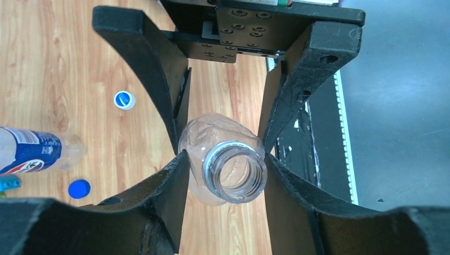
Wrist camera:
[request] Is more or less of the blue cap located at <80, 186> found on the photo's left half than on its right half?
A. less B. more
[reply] B
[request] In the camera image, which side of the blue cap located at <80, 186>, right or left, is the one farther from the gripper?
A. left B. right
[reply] A
